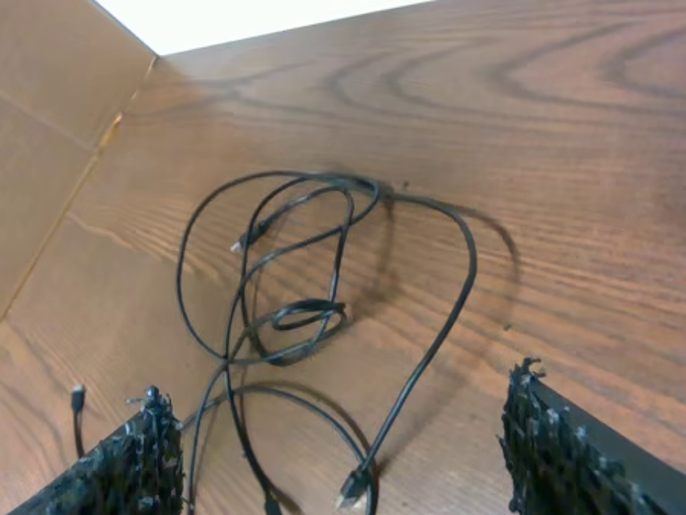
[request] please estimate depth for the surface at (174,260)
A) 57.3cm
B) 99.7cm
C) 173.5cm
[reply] A)
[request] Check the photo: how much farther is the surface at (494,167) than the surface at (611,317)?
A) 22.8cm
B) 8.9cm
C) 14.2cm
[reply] B)
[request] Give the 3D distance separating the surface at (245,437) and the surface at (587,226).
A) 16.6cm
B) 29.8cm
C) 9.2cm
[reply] B)
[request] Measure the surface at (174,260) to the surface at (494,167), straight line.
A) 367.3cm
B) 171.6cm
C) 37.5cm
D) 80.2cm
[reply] C)
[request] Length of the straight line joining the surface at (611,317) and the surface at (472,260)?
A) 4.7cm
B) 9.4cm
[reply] B)
